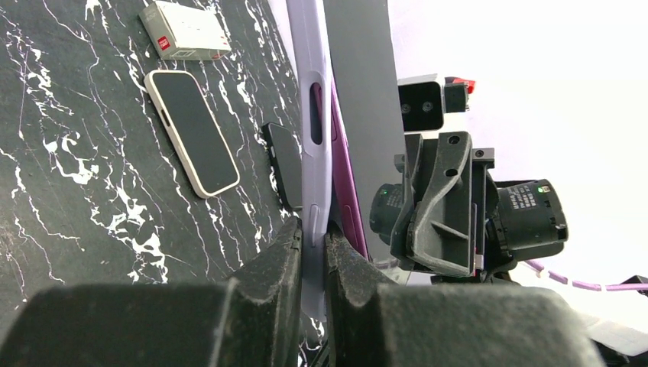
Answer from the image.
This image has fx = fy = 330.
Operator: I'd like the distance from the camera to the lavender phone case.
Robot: Close to 0.101 meters.
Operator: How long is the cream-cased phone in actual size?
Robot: 0.152 meters.
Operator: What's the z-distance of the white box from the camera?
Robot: I'd estimate 0.388 meters.
